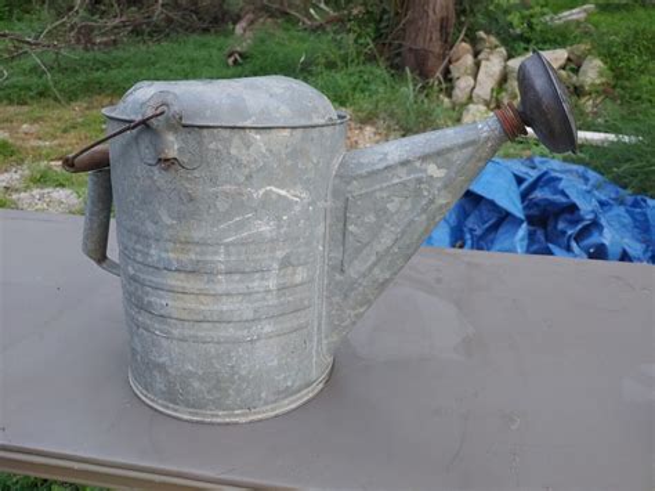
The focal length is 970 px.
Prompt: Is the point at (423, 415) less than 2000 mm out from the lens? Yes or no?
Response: yes

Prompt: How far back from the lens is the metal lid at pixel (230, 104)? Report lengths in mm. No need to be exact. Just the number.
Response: 897

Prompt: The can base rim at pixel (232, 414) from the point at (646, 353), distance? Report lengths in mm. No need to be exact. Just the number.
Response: 497

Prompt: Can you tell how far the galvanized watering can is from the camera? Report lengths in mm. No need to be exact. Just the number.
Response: 936

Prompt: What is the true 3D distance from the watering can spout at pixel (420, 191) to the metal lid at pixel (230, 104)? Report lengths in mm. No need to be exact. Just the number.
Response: 216

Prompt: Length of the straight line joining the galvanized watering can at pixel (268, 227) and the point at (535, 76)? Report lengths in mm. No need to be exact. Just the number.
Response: 290

